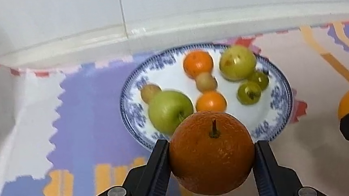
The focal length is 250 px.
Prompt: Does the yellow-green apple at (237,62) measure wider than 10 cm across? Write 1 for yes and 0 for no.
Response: 0

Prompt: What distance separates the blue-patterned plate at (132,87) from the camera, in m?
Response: 0.324 m or so.

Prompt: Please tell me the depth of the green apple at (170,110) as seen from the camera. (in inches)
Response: Approximately 9.9 in.

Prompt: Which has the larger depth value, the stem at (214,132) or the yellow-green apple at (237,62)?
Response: The yellow-green apple sits farther back.

